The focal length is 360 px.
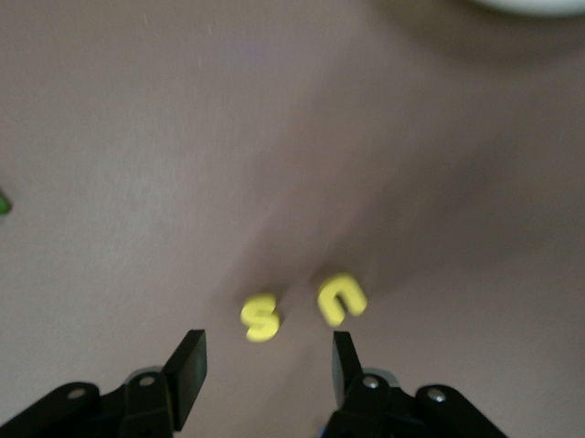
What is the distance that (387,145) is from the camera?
0.193 m

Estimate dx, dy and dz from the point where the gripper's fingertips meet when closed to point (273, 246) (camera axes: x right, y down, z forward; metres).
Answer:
(-0.001, -0.045, 0.039)

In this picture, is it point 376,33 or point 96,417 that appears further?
point 376,33

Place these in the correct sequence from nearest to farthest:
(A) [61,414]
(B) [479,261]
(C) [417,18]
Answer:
(A) [61,414] → (C) [417,18] → (B) [479,261]

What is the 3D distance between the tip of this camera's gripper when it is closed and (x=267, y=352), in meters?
0.055

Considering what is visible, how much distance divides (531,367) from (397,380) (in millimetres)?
85

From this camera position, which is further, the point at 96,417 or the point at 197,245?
the point at 197,245

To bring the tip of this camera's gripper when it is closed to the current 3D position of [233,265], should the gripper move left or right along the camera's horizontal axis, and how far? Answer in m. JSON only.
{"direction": "left", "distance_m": 0.025}

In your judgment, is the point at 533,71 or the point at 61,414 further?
the point at 533,71

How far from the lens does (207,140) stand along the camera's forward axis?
0.628ft

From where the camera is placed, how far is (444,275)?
0.679ft

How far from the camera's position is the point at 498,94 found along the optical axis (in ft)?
0.617

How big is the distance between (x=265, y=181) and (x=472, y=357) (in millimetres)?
166

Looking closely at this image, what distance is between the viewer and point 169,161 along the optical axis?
19.3 centimetres

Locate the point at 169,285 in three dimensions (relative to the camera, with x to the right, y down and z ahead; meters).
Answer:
(-0.073, 0.038, 0.206)

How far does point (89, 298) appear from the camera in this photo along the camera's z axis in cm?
20.6

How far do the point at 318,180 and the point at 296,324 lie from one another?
0.284 feet

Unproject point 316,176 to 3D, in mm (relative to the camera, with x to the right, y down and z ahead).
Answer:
(12, -24, 196)

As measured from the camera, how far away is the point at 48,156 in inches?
7.54

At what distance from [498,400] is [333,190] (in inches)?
6.75

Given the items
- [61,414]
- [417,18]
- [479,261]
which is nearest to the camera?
[61,414]

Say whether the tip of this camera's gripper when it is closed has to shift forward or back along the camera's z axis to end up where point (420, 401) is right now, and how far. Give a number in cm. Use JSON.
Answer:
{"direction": "back", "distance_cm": 6.0}

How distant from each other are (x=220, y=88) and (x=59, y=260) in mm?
135

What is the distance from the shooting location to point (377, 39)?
183 millimetres

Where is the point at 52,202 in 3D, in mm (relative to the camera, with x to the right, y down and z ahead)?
(-135, -10, 196)

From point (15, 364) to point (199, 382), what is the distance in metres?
0.145

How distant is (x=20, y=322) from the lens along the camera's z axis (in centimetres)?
20.8
